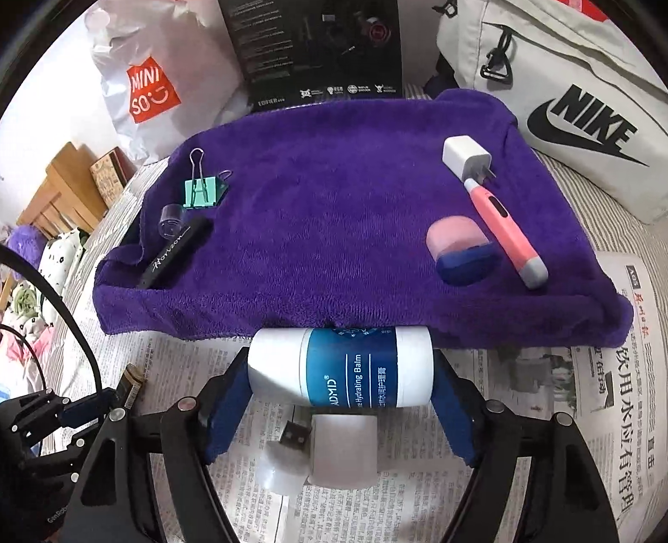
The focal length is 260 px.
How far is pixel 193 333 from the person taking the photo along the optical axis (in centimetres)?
13.9

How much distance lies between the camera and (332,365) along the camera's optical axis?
93 millimetres

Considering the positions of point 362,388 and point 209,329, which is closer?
point 362,388

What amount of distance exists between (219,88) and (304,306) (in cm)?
34.1

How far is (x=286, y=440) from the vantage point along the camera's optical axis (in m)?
0.10

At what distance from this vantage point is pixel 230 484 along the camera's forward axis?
96mm

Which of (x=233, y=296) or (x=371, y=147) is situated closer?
(x=233, y=296)

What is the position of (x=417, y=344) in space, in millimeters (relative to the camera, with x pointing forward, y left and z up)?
(93, -32, -27)

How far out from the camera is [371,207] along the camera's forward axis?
0.572 ft

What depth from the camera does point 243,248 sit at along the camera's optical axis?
174 mm

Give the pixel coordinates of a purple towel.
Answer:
[336, 215]

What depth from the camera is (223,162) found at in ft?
0.80

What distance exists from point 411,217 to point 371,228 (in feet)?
0.09

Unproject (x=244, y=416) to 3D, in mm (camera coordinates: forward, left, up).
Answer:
(118, 48, -76)

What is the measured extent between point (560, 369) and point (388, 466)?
108mm

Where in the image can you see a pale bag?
(571, 100)

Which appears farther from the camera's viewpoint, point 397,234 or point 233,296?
point 397,234

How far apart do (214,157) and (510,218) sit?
0.28 meters

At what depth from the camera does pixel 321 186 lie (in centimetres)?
19.4
